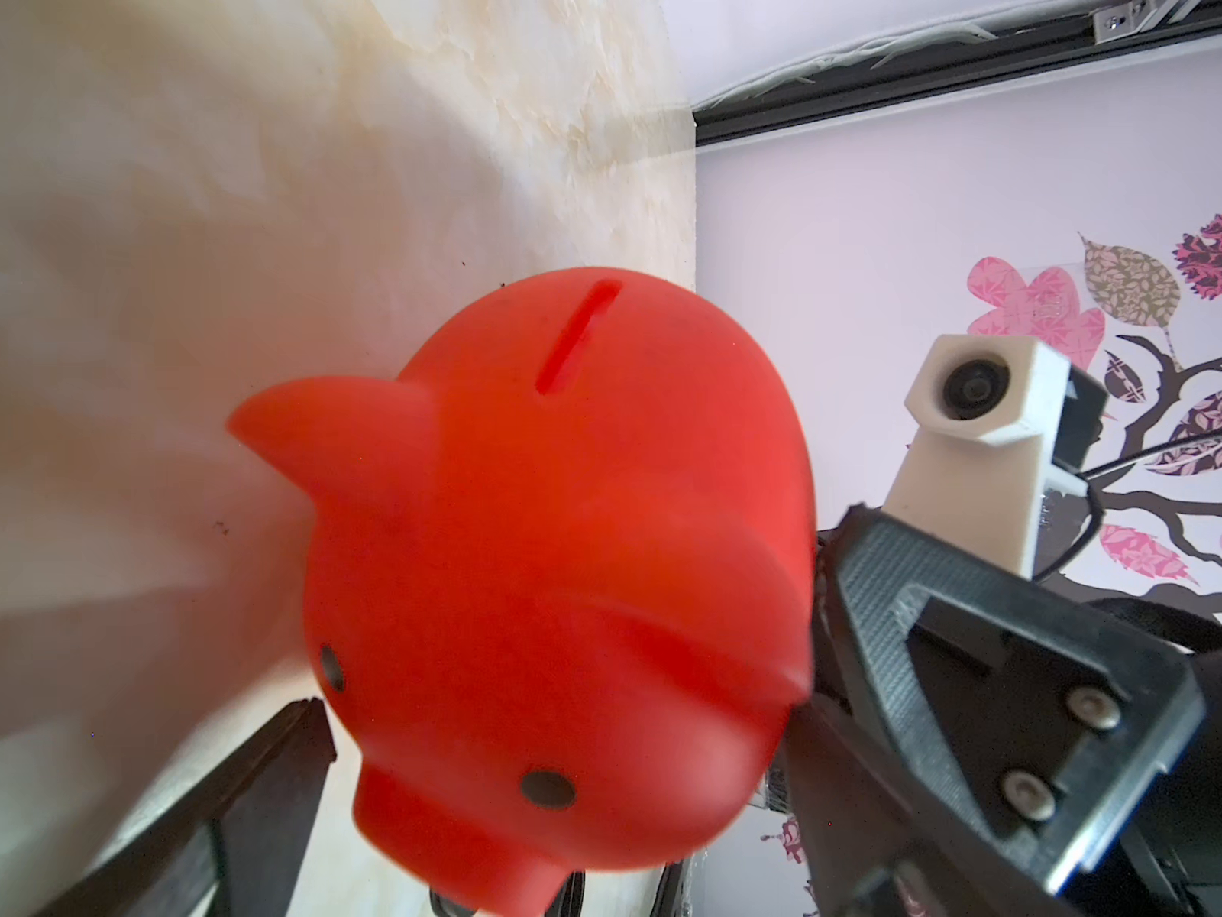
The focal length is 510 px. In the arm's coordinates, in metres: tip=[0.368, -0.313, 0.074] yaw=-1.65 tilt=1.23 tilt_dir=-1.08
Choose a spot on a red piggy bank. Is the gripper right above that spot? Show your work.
Red piggy bank: at (558, 600)
Going straight down, the gripper lands at: (551, 730)
Error right in the image ≈ -0.027 m
Error up in the image ≈ 0.029 m
Image right, in the arm's axes = (cos(yaw), sin(yaw)) = (cos(-1.65), sin(-1.65)) = (-0.079, -0.997)
Image up, in the arm's axes = (-sin(yaw), cos(yaw)) = (0.997, -0.079)
Move = error right · image right + error up · image up = -0.027 · (-0.079, -0.997) + 0.029 · (0.997, -0.079) = (0.031, 0.025) m
Target = tip + move = (0.368, -0.313) + (0.031, 0.025) = (0.399, -0.288) m
Length of the move = √(0.031² + 0.025²) = 0.040 m
Lined up (within 0.02 m)? 0.040 ≥ 0.02, so no
